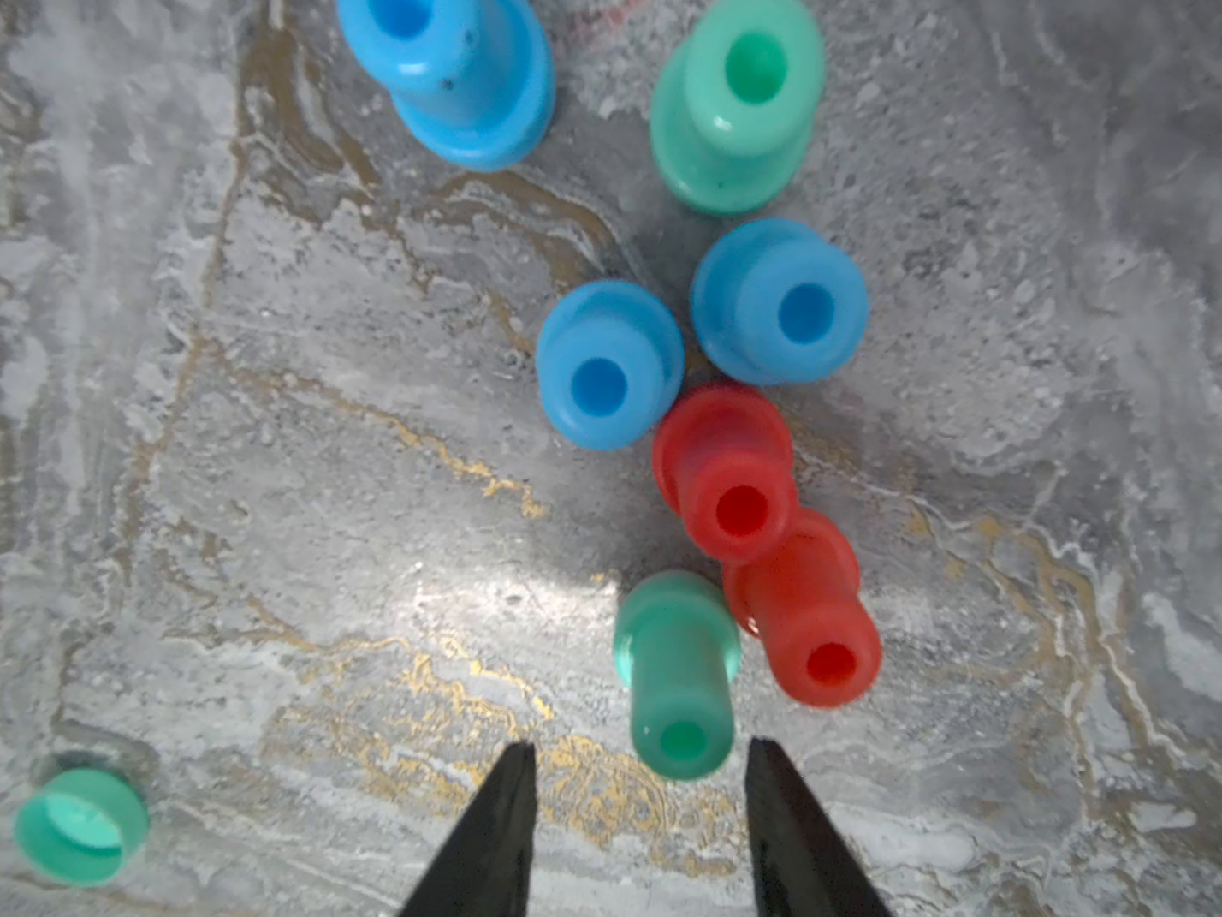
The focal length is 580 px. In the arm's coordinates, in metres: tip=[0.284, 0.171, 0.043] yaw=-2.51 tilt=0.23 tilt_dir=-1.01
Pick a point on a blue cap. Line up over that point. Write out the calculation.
Blue cap: at (778, 291)
Spot straight below the gripper: (651, 769)
Error right in the picture ≈ 0.015 m
Error up in the picture ≈ 0.073 m
Picture right, in the arm's axes = (cos(yaw), sin(yaw)) = (cos(-2.51), sin(-2.51)) = (-0.807, -0.590)
Picture up, in the arm's axes = (-sin(yaw), cos(yaw)) = (0.590, -0.807)
Move = error right × picture right + error up × picture up = 0.015 × (-0.807, -0.590) + 0.073 × (0.590, -0.807) = (0.031, -0.068) m
Target = tip + move = (0.284, 0.171) + (0.031, -0.068) = (0.315, 0.103) m
Length of the move = √(0.031² + (-0.068)²) = 0.075 m
Lined up to begin with (within 0.02 m)? 0.075 ≥ 0.02, so no
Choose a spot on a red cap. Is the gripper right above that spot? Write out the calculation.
Red cap: at (720, 458)
Spot straight below the gripper: (651, 769)
Error right in the picture ≈ 0.010 m
Error up in the picture ≈ 0.051 m
Picture right, in the arm's axes = (cos(yaw), sin(yaw)) = (cos(-2.51), sin(-2.51)) = (-0.807, -0.590)
Picture up, in the arm's axes = (-sin(yaw), cos(yaw)) = (0.590, -0.807)
Move = error right × picture right + error up × picture up = 0.010 × (-0.807, -0.590) + 0.051 × (0.590, -0.807) = (0.022, -0.047) m
Target = tip + move = (0.284, 0.171) + (0.022, -0.047) = (0.306, 0.124) m
Length of the move = √(0.022² + (-0.047)²) = 0.052 m
Lined up (within 0.02 m)? 0.052 ≥ 0.02, so no
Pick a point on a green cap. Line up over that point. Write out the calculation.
Green cap: at (82, 826)
Spot straight below the gripper: (651, 769)
Error right in the picture ≈ -0.139 m
Error up in the picture ≈ -0.047 m
Picture right, in the arm's axes = (cos(yaw), sin(yaw)) = (cos(-2.51), sin(-2.51)) = (-0.807, -0.590)
Picture up, in the arm's axes = (-sin(yaw), cos(yaw)) = (0.590, -0.807)
Move = error right × picture right + error up × picture up = -0.139 × (-0.807, -0.590) + (-0.047) × (0.590, -0.807) = (0.084, 0.120) m
Target = tip + move = (0.284, 0.171) + (0.084, 0.120) = (0.368, 0.291) m
Length of the move = √(0.084² + 0.120²) = 0.146 m
Lined up to begin with (within 0.02 m)? 0.146 ≥ 0.02, so no
